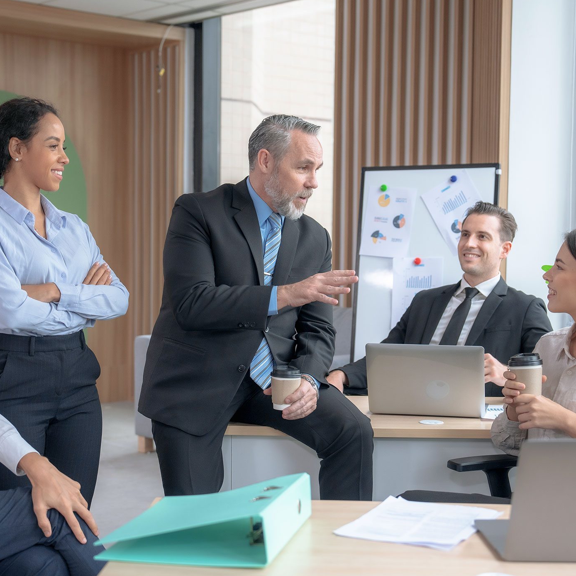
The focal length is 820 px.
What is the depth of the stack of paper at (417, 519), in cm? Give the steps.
Edge pixels: (334, 533), (500, 513)
Real size ≈ 29.1 cm
Apparent size = √((500 - 334)² + (533 - 513)²) = 167 px
Distance from the camera = focal length × real size / apparent size = 820 × 29.1 / 167 = 142.9 cm
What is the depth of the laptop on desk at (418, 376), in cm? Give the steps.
Edge pixels: (366, 377), (484, 381)
Real size ≈ 36.1 cm
Apparent size = √((484 - 366)² + (381 - 377)²) = 118 px
Distance from the camera = focal length × real size / apparent size = 820 × 36.1 / 118 = 250.9 cm
